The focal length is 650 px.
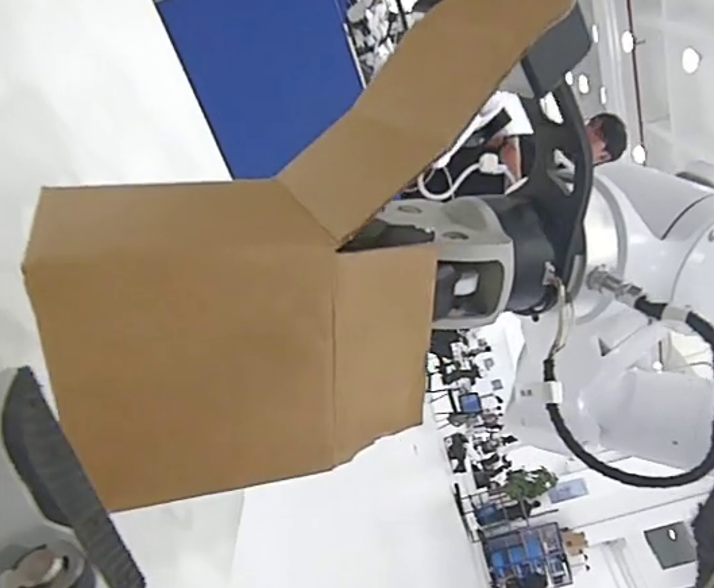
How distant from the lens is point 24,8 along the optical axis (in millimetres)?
358

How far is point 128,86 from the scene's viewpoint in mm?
459

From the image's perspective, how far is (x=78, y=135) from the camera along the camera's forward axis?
0.371m

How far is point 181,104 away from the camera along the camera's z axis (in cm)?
55.3

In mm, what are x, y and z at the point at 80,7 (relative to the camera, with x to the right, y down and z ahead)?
(-168, -174, 427)

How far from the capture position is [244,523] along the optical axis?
445 millimetres

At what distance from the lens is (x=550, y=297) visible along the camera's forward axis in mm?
295

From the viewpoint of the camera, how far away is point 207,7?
1077 millimetres

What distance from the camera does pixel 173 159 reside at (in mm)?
493

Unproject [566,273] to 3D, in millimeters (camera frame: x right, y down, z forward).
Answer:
(95, -10, 292)

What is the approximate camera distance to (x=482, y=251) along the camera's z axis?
0.270 meters
